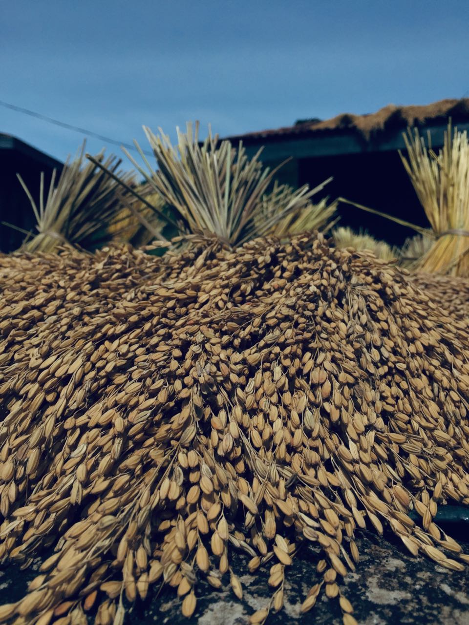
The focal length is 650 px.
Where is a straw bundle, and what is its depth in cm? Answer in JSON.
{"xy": [216, 187], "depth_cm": 71.8}
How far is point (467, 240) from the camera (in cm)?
86.2
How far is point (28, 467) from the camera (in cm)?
49.9
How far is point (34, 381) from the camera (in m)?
0.532
